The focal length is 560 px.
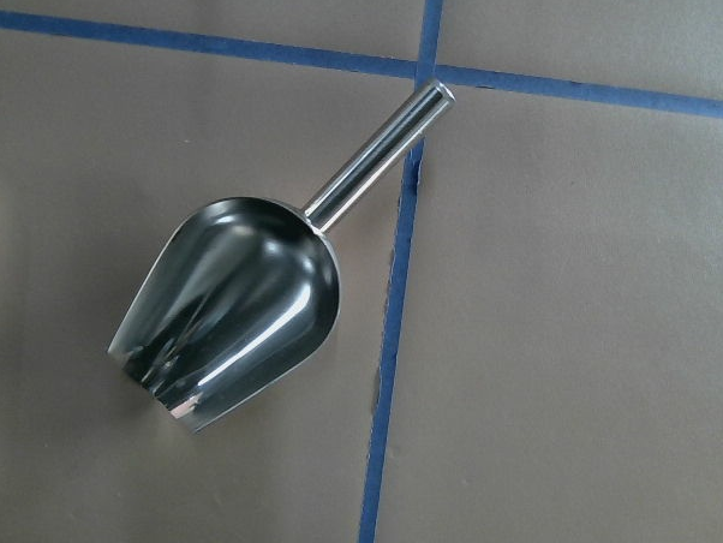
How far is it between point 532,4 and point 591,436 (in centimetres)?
26.3

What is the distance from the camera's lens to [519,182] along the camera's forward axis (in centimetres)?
33.1

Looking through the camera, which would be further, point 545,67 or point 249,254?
point 545,67

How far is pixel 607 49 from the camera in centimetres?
32.5

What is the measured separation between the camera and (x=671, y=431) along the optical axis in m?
0.346

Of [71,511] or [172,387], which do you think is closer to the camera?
[172,387]

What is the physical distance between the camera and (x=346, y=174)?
282 mm

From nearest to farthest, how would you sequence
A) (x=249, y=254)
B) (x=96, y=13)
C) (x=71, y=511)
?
(x=249, y=254) → (x=96, y=13) → (x=71, y=511)

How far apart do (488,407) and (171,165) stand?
24.0 cm

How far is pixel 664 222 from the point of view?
0.335 m

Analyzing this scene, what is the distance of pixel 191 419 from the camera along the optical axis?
0.324 m

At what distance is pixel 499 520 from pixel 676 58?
11.82 inches

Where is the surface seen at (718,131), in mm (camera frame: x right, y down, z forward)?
(214, -84, 331)

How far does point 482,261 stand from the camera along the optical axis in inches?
13.17

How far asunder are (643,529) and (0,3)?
1.643 feet

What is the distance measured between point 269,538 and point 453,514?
0.380 ft

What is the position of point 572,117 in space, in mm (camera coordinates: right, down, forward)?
(125, -91, 328)

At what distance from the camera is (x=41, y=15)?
31.8cm

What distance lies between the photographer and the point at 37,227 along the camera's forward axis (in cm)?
32.8

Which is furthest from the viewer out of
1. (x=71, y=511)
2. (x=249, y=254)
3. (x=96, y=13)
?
(x=71, y=511)

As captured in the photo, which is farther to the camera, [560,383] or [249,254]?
[560,383]

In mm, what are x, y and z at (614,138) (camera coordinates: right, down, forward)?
(150, -79, 330)

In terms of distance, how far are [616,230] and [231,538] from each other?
11.94 inches
